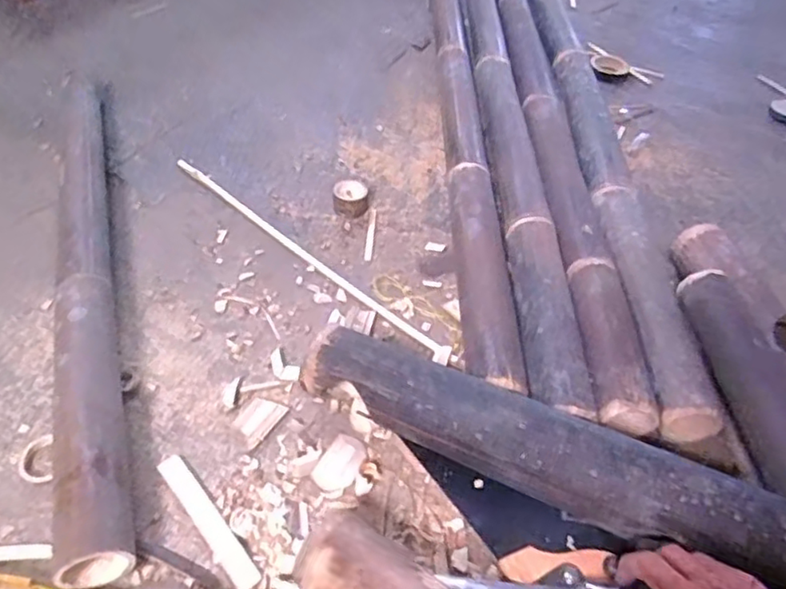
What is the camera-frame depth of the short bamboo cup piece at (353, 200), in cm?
96.8
